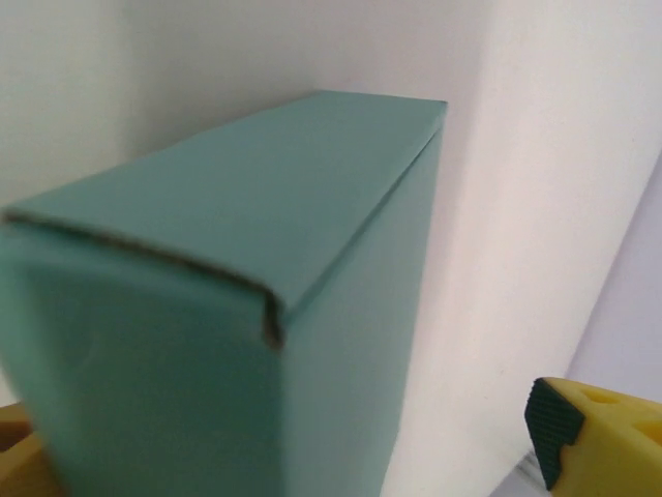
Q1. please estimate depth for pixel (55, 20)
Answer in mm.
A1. Its depth is about 84 millimetres.

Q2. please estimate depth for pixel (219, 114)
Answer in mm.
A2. Its depth is about 114 millimetres.

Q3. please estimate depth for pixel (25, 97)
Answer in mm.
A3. Its depth is about 86 millimetres.

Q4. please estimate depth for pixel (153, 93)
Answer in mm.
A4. Its depth is about 101 millimetres.

